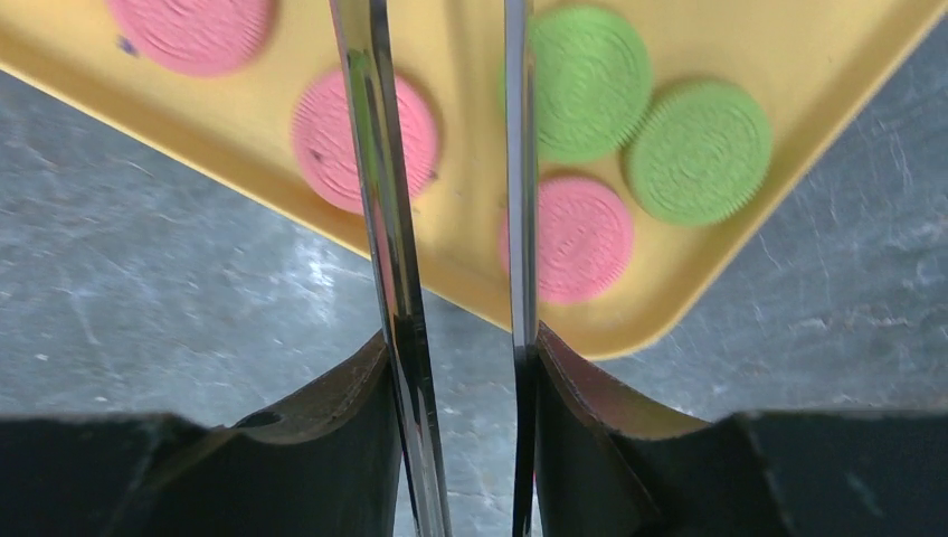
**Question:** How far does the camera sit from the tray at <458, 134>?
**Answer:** The tray at <458, 134> sits about 15.2 centimeters away.

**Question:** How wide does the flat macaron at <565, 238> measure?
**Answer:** Probably around 3.1 centimeters.

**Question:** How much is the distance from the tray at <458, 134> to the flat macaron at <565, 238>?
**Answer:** Around 4.8 centimeters, point to point.

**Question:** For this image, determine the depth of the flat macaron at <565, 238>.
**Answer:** The depth is 15.9 centimeters.

